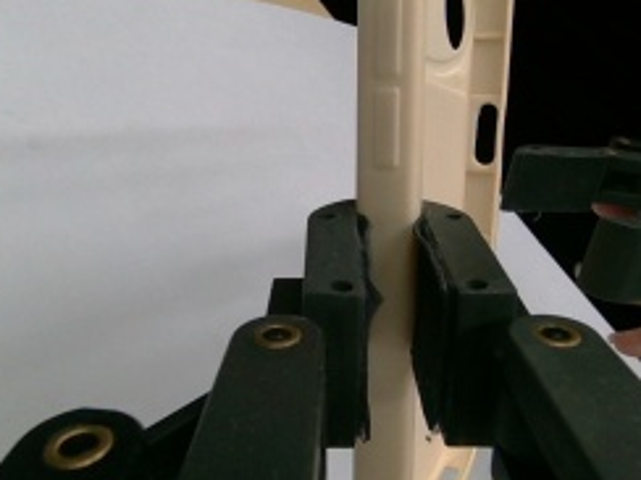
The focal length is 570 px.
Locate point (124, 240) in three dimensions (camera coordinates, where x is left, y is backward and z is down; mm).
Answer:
(88, -264, 0)

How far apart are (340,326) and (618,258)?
0.111 metres

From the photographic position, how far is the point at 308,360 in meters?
0.069

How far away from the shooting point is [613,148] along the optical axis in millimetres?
233

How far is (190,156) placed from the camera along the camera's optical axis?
12.81 inches

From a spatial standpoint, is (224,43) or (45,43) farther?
(224,43)

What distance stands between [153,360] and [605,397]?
0.667 ft

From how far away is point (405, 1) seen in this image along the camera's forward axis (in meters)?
0.089

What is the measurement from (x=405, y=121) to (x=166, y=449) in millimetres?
59

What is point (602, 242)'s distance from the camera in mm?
157

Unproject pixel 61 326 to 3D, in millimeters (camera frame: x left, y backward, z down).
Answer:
(98, -221, 33)

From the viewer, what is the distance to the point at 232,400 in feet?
0.207

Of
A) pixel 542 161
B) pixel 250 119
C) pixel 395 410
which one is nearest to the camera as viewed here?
pixel 395 410

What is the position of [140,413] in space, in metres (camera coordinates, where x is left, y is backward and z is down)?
(0.068, -0.218, 0.066)

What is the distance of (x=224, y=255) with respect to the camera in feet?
0.967

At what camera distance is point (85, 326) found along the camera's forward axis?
0.227 m

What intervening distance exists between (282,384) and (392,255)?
0.142ft

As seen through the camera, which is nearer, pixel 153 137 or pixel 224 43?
pixel 153 137

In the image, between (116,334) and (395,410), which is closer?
(395,410)

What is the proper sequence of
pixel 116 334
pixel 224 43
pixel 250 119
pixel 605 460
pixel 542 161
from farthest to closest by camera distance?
pixel 224 43 → pixel 250 119 → pixel 116 334 → pixel 542 161 → pixel 605 460

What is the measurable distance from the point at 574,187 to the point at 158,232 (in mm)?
187

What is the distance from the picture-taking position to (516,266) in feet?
1.608

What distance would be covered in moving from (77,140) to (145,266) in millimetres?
75
